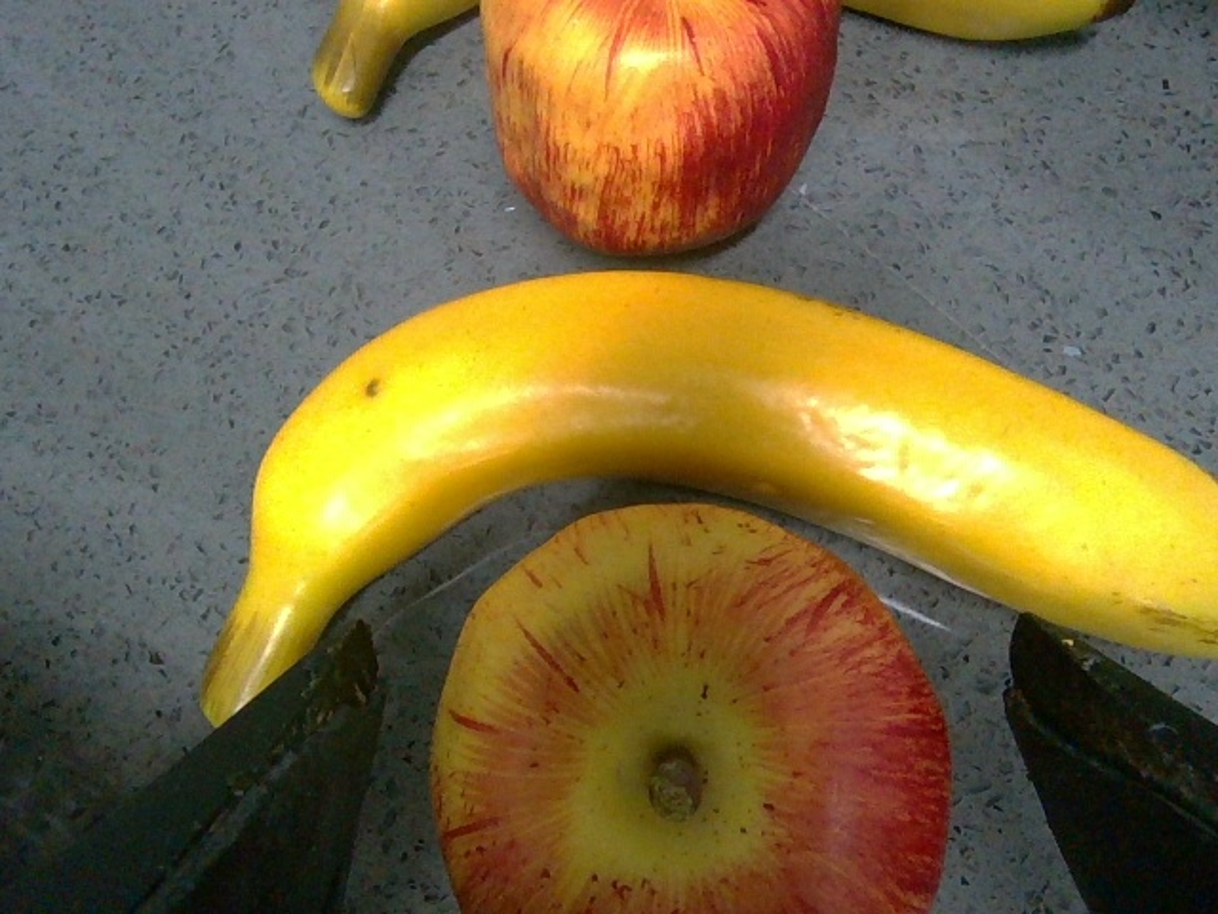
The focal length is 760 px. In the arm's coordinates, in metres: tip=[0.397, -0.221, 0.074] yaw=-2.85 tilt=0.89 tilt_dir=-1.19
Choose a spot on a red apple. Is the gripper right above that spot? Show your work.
Red apple: pixel (693, 734)
Spot straight below the gripper: (674, 628)
Gap right in the picture ~ 0.002 m
Gap up in the picture ~ -0.013 m
Picture right, in the arm's axes = (cos(yaw), sin(yaw)) = (cos(-2.85), sin(-2.85)) = (-0.958, -0.287)
Picture up, in the arm's axes = (-sin(yaw), cos(yaw)) = (0.287, -0.958)
Move = gap right * picture right + gap up * picture up = 0.002 * (-0.958, -0.287) + (-0.013) * (0.287, -0.958) = (-0.006, 0.012) m
Target = tip + move = (0.397, -0.221) + (-0.006, 0.012) = (0.391, -0.209) m
Length of the move = sqrt((-0.006)**2 + 0.012**2) = 0.013 m
Lined up (within 0.02 m)? 0.013 < 0.02, so yes
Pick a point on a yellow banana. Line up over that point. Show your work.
Yellow banana: pixel (724, 410)
Spot straight below the gripper: (674, 628)
Gap right in the picture ~ 0.009 m
Gap up in the picture ~ 0.040 m
Picture right, in the arm's axes = (cos(yaw), sin(yaw)) = (cos(-2.85), sin(-2.85)) = (-0.958, -0.287)
Picture up, in the arm's axes = (-sin(yaw), cos(yaw)) = (0.287, -0.958)
Move = gap right * picture right + gap up * picture up = 0.009 * (-0.958, -0.287) + 0.040 * (0.287, -0.958) = (0.003, -0.041) m
Target = tip + move = (0.397, -0.221) + (0.003, -0.041) = (0.400, -0.262) m
Length of the move = sqrt(0.003**2 + (-0.041)**2) = 0.041 m
Lined up already (within 0.02 m)? 0.041 >= 0.02, so no
